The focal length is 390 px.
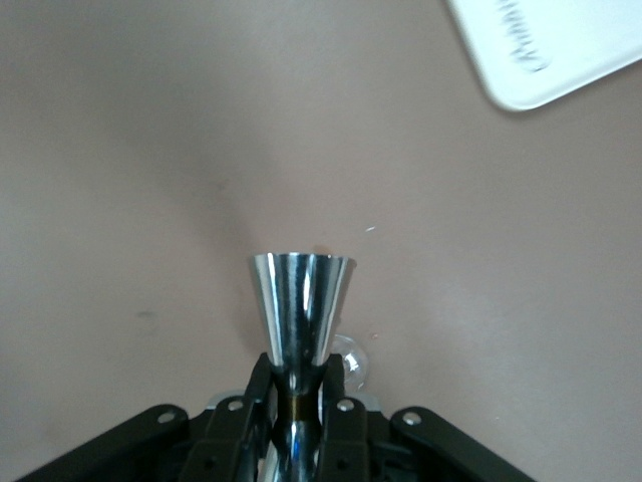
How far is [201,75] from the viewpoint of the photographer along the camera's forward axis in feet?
1.222

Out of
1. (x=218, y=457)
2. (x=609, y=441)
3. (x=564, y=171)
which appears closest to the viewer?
(x=218, y=457)

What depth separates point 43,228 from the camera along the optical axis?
0.399 meters

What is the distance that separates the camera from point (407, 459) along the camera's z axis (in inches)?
4.14

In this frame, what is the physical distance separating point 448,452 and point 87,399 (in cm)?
44.2

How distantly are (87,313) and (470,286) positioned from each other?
392 mm

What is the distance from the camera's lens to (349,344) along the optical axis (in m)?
0.388

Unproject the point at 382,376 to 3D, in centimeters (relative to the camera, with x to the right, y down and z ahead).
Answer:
(5.9, 13.1, 39.0)

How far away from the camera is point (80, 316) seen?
0.405m

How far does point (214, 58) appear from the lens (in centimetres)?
37.0

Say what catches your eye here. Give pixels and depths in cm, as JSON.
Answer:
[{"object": "shiny metal jigger", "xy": [302, 302], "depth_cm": 13.7}]

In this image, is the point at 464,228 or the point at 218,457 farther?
the point at 464,228

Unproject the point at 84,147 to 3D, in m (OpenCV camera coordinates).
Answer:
(-0.240, -0.099, 0.387)

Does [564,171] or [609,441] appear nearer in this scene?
[564,171]

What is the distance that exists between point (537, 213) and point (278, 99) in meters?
0.268

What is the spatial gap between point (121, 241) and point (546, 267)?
0.420 m

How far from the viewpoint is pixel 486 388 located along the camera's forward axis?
38.5cm

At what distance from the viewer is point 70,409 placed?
416 millimetres
